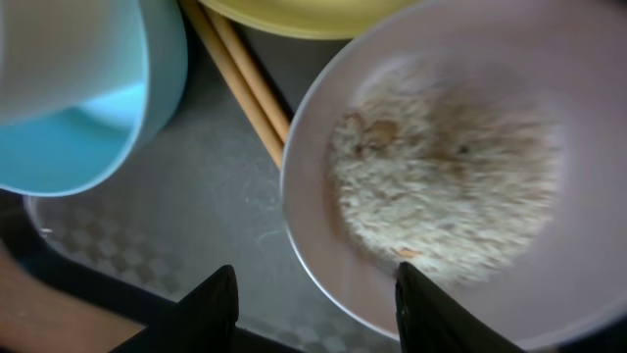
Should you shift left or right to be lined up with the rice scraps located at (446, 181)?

Right, I think.

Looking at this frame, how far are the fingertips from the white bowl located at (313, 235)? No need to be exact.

2 in in a straight line.

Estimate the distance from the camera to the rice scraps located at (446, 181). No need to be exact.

6 in.

